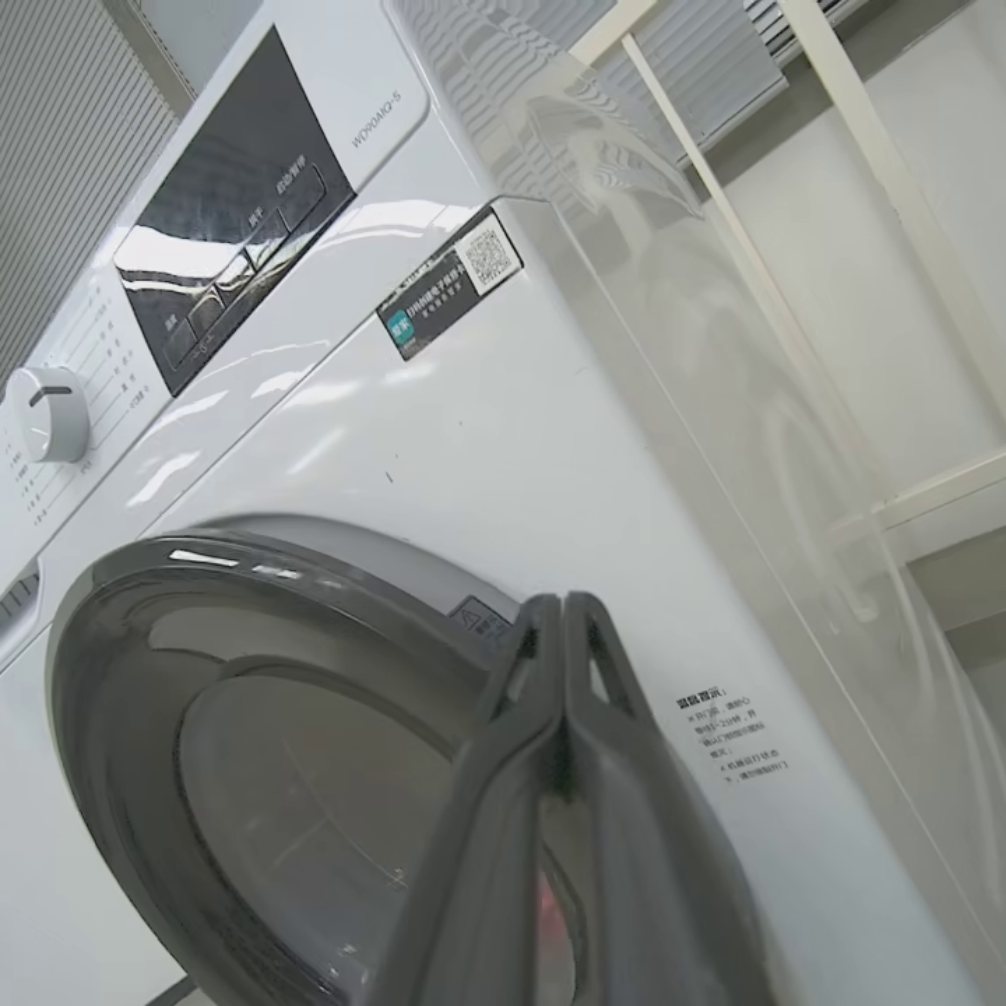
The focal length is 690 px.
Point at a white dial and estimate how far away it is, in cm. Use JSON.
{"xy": [48, 417], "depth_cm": 38.9}
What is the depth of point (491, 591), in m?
0.297
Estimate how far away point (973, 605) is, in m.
1.044
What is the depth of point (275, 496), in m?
0.340
